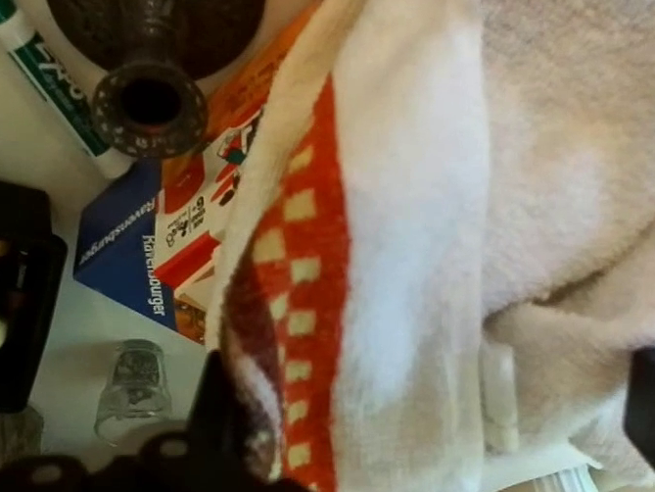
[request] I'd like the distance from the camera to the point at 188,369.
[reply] Approximately 20.5 inches
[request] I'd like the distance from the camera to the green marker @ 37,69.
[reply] Approximately 12.3 inches
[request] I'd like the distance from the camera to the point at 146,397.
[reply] Approximately 18.7 inches
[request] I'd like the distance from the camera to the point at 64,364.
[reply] Approximately 19.7 inches
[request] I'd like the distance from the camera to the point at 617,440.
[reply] Approximately 6.8 inches
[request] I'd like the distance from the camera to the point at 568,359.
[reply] Approximately 6.2 inches
